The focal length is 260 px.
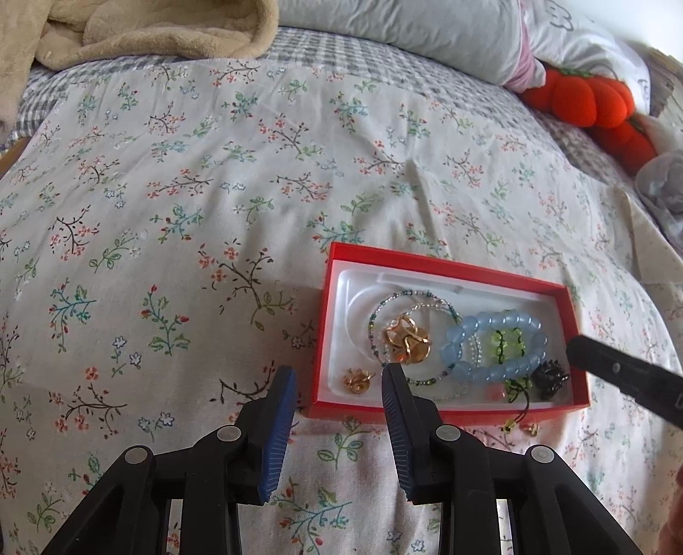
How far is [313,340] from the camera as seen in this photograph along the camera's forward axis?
20.5 centimetres

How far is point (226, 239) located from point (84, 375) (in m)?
0.148

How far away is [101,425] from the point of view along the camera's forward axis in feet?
0.446

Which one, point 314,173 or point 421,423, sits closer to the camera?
point 421,423

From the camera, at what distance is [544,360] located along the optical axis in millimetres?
175

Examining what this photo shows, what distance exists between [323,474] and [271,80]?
1.344 ft

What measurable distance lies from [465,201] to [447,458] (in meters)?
0.307

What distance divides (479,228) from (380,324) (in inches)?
6.82

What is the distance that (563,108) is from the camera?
0.523 metres

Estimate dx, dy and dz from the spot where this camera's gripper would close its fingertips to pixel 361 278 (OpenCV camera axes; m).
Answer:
(0.012, -0.041, 0.059)

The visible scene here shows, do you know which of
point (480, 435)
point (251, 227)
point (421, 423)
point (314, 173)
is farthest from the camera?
point (314, 173)

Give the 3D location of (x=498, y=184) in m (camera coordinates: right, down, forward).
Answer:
(0.208, -0.137, 0.363)

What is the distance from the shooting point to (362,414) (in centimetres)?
14.6

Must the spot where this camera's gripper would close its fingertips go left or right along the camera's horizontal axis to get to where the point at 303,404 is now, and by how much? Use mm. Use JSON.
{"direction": "left", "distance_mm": 24}

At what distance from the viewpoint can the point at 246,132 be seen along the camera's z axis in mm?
324

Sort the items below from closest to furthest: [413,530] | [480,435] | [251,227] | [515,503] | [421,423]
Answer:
[515,503]
[421,423]
[413,530]
[480,435]
[251,227]

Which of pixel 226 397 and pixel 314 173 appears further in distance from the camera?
pixel 314 173

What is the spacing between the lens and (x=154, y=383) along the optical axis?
0.161 metres

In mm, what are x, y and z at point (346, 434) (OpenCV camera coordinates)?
(2, 90, 177)

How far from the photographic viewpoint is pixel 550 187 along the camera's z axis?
1.216ft

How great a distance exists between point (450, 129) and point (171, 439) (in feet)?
1.415

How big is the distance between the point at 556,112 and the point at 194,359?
866 mm

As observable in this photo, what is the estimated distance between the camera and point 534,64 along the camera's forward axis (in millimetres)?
477

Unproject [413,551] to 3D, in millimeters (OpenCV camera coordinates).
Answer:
(44, 166, 140)

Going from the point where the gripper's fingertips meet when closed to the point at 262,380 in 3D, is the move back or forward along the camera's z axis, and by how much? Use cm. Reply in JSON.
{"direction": "forward", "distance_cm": 4.9}

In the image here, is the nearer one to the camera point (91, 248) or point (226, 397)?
point (226, 397)

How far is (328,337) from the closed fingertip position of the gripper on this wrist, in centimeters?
3.4
